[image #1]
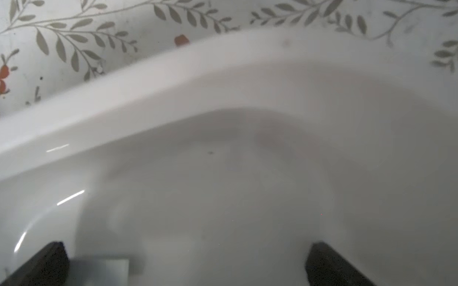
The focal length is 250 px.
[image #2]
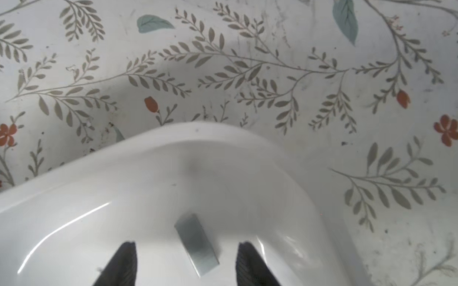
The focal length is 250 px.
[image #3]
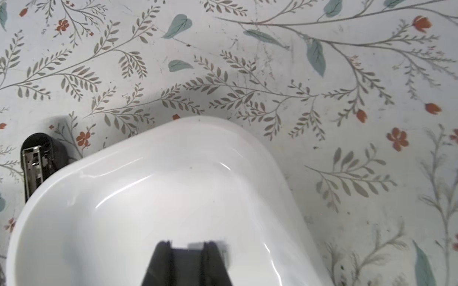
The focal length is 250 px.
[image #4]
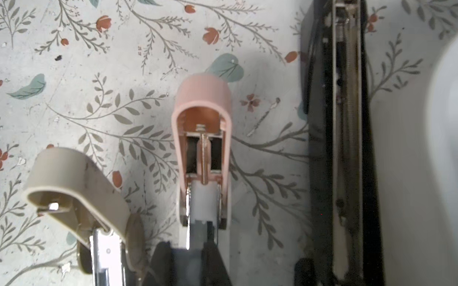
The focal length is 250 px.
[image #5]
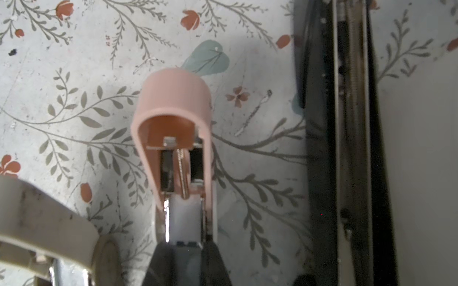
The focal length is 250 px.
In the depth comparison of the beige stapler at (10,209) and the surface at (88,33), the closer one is the beige stapler at (10,209).
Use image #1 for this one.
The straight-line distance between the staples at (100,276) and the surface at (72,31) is four inches.
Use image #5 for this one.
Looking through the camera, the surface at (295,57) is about five inches away.
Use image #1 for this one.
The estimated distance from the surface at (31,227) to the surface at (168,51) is four inches.
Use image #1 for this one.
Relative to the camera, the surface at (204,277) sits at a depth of four inches.
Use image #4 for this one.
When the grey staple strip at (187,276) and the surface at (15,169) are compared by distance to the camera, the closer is the grey staple strip at (187,276).
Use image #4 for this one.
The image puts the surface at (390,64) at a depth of six inches.
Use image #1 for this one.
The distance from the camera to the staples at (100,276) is four inches.
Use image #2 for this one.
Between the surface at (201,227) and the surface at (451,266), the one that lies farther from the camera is the surface at (451,266).
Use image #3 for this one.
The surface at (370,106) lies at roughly nine inches from the camera.
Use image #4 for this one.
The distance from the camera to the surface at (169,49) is six inches.
